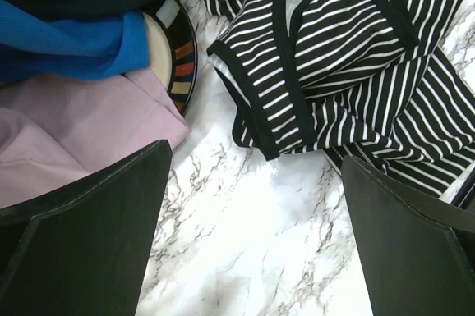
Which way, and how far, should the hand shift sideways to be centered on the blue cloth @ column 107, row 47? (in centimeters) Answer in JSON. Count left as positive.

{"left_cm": 14.6}

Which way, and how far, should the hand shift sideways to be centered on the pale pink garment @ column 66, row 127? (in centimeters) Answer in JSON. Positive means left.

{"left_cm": 20.0}

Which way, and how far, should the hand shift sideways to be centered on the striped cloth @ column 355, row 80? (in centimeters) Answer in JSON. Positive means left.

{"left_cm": -8.2}

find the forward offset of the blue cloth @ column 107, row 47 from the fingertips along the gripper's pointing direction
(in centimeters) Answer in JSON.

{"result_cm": 17.4}

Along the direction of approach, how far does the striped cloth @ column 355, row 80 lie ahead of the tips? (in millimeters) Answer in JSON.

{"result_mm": 118}

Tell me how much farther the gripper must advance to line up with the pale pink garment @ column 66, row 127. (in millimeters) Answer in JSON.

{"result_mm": 128}

